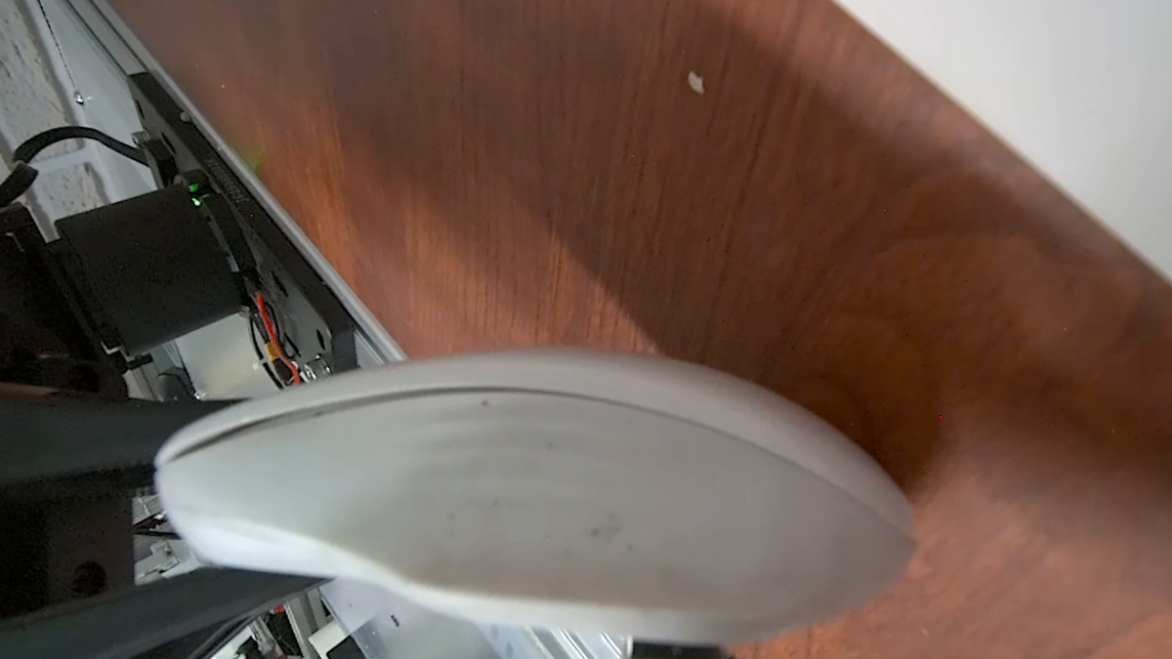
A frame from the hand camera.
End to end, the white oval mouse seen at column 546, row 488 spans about 10 centimetres.
